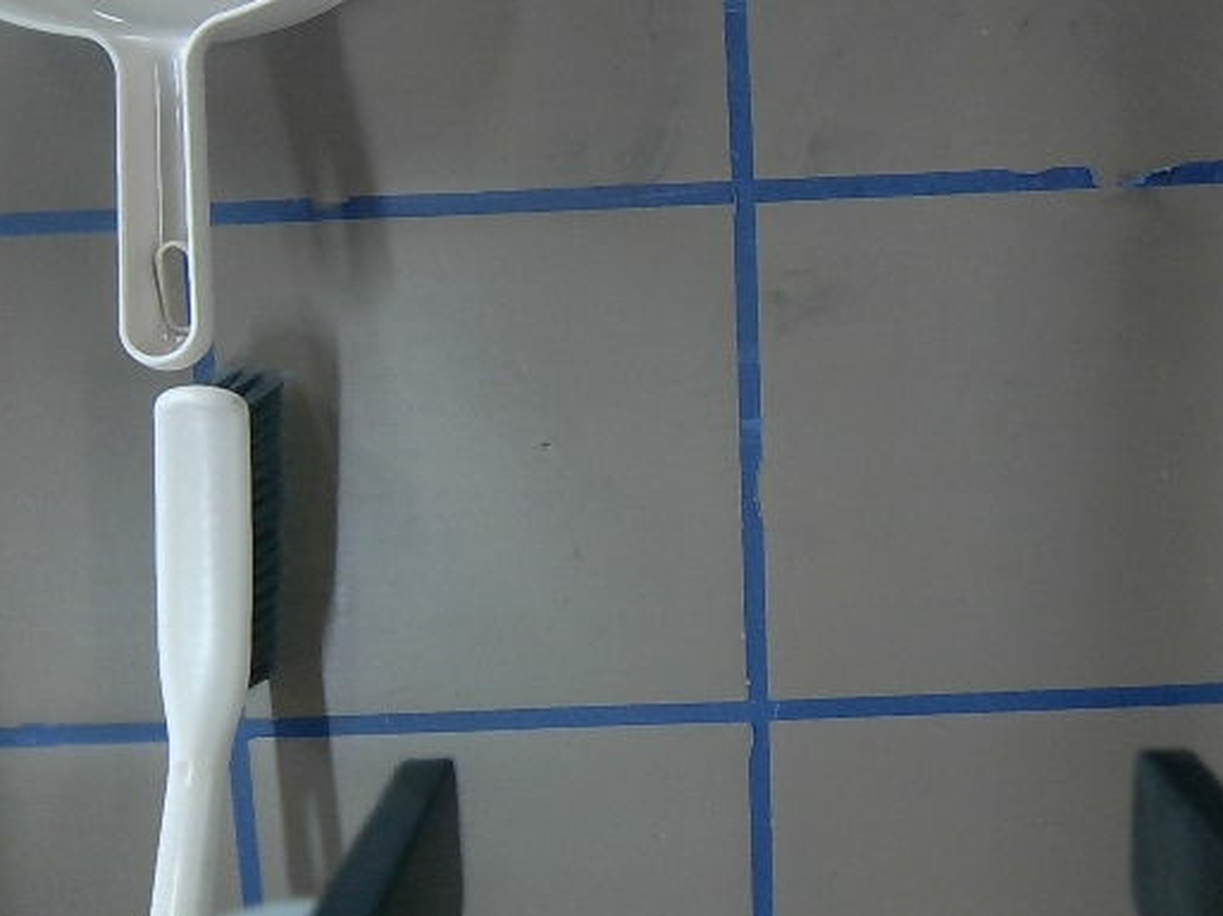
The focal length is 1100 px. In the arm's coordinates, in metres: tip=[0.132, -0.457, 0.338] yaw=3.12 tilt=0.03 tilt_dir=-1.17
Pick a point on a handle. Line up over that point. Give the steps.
Handle: pixel (160, 75)
Spot straight below the gripper: (747, 459)
Offset right in the image ≈ -0.223 m
Offset up in the image ≈ 0.162 m
Image right, in the arm's axes = (cos(yaw), sin(yaw)) = (cos(3.12), sin(3.12)) = (-1.000, 0.022)
Image up, in the arm's axes = (-sin(yaw), cos(yaw)) = (-0.022, -1.000)
Move = offset right * image right + offset up * image up = -0.223 * (-1.000, 0.022) + 0.162 * (-0.022, -1.000) = (0.219, -0.167) m
Goal = tip + move = (0.132, -0.457) + (0.219, -0.167) = (0.351, -0.624) m
Length of the move = sqrt(0.219^2 + (-0.167)^2) = 0.275 m
Lined up before the move (within 0.02 m)? 0.275 >= 0.02, so no
